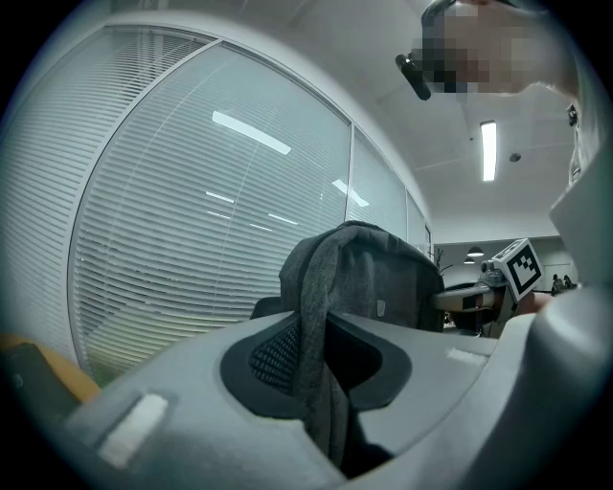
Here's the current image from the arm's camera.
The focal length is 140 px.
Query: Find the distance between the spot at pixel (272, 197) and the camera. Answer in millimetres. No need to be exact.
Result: 554 millimetres.
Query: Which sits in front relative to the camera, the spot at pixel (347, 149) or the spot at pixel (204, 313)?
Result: The spot at pixel (204, 313).
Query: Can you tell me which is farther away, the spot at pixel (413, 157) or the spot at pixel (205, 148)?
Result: The spot at pixel (413, 157).
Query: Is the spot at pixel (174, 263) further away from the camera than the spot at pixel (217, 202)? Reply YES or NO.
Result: NO.
